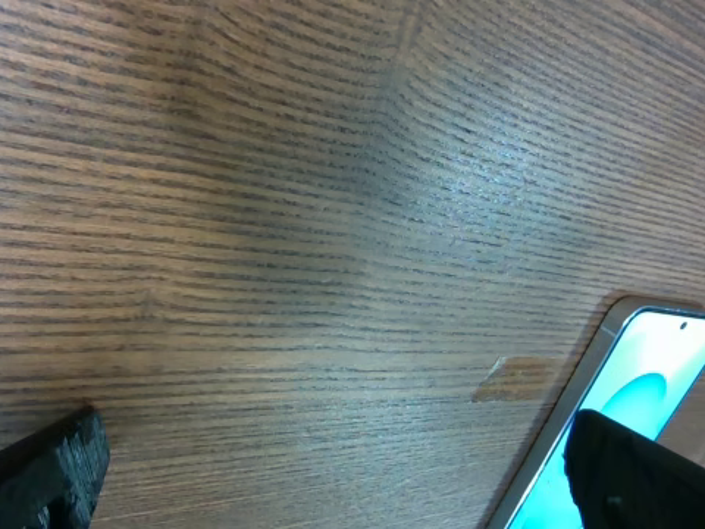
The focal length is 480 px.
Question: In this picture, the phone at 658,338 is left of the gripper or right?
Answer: From what I can see, right.

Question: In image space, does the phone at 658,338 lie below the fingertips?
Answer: No.

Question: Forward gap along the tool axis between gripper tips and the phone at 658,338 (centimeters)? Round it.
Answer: About 7 centimeters, forward only.

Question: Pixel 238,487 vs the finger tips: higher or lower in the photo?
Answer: In the photo, pixel 238,487 appears lower than the finger tips.

